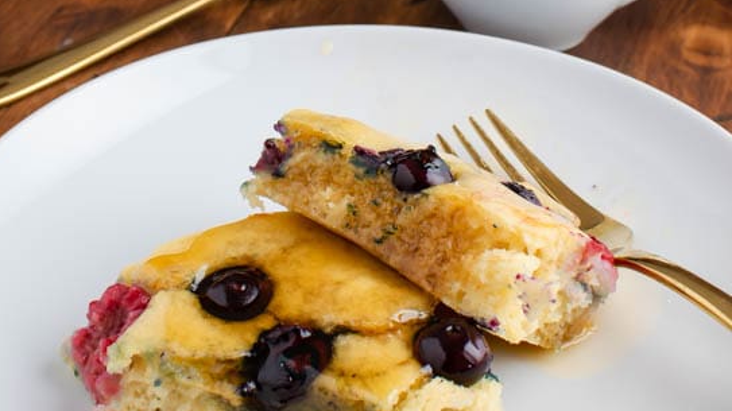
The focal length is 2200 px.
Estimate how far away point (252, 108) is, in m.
0.519
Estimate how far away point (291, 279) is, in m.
0.439
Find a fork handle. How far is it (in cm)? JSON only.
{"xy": [97, 46], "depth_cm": 56.2}
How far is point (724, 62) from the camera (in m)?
0.570
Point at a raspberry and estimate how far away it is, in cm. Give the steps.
Location: (104, 336)
Edge pixels: (86, 387), (124, 285)
Size in the image = √((124 − 86)² + (387 − 285)²) = 109 px
Actual size ≈ 2.2 cm
Depth = focal length × actual size ÷ size in the image = 2200 × 2.2 ÷ 109 = 44.4 cm
